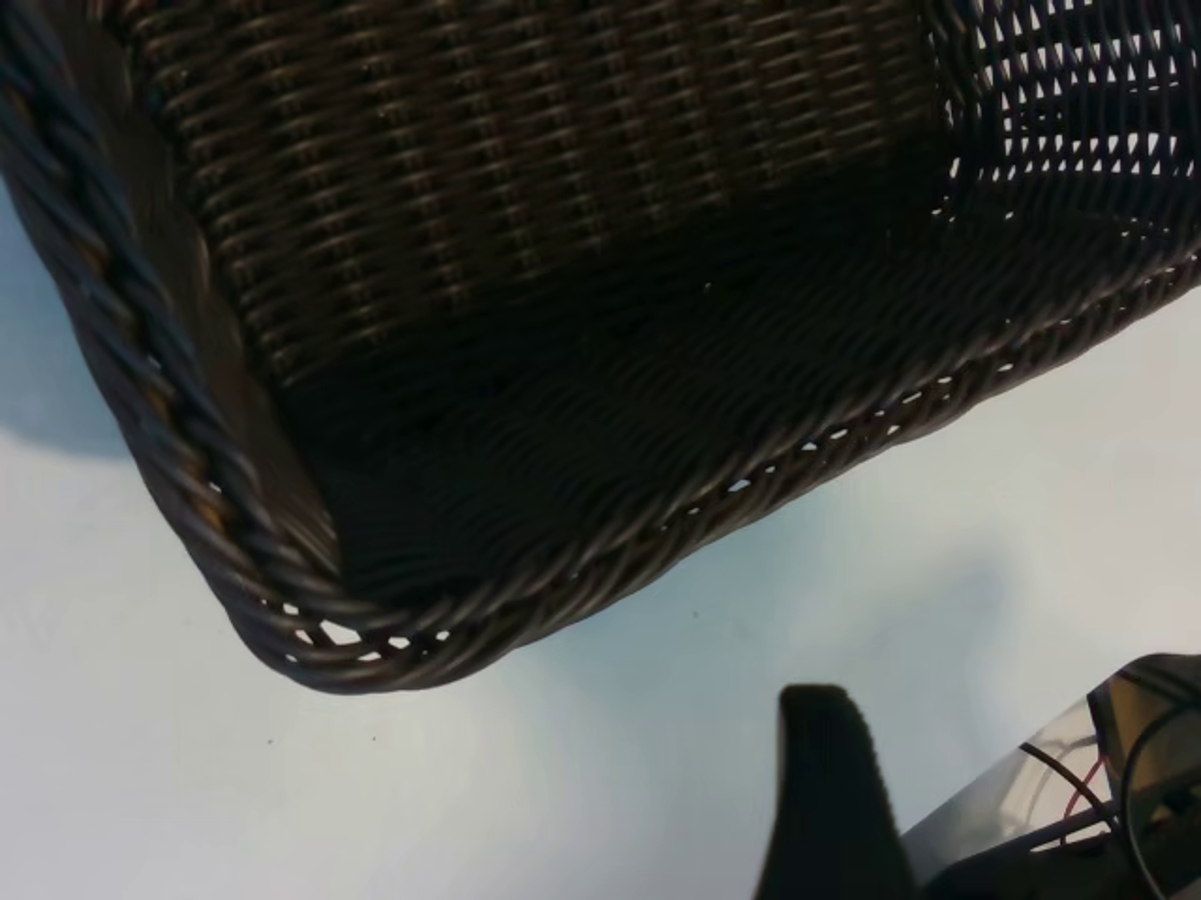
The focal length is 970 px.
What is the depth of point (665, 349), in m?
0.215
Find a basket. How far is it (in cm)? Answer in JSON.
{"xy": [473, 308], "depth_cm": 20.8}
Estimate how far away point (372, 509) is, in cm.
18.0
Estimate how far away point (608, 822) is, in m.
0.253
